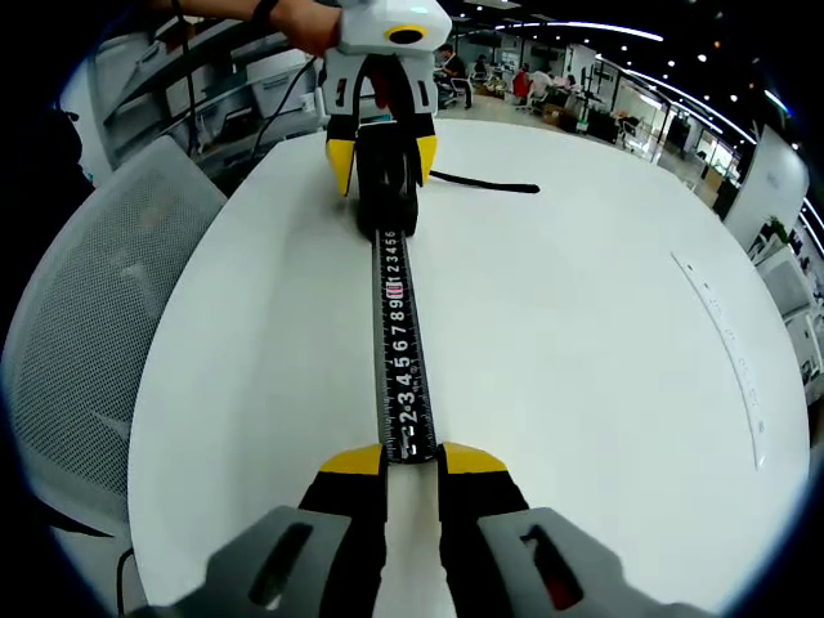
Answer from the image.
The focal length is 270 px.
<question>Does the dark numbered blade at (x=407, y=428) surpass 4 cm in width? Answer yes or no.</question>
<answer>no</answer>
